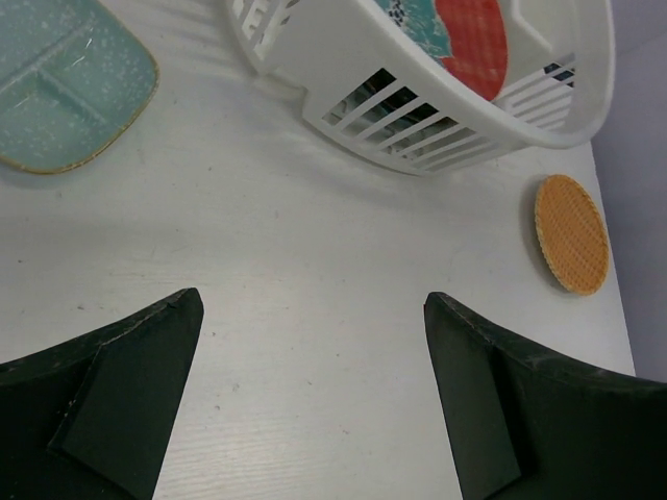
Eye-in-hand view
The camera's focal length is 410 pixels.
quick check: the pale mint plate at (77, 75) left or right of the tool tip left
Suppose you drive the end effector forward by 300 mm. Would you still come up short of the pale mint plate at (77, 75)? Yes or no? no
